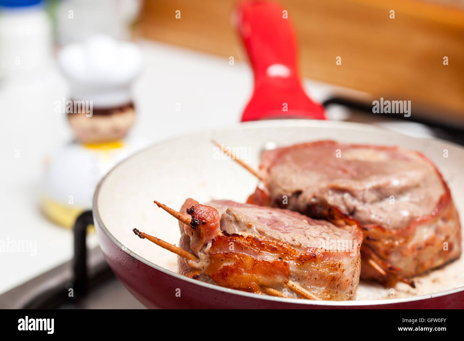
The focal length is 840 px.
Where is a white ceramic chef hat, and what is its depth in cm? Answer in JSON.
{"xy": [100, 70], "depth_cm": 38.1}
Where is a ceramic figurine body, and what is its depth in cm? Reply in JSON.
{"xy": [91, 124], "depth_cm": 38.9}
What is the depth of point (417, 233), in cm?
30.5
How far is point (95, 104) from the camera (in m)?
0.387
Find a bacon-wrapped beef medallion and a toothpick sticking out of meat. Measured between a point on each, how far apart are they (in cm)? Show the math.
Bacon-wrapped beef medallion: at (269, 250), depth ≈ 27.0 cm
Toothpick sticking out of meat: at (366, 254), depth ≈ 30.6 cm
Difference in the image plane ≈ 3.7 cm
Depth difference = 30.6 - 27.0 = 3.6 cm
Total distance = √(difference in the image plane² + depth difference²) = √(3.7² + 3.6²) = 5.2 cm
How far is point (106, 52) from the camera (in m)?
0.388
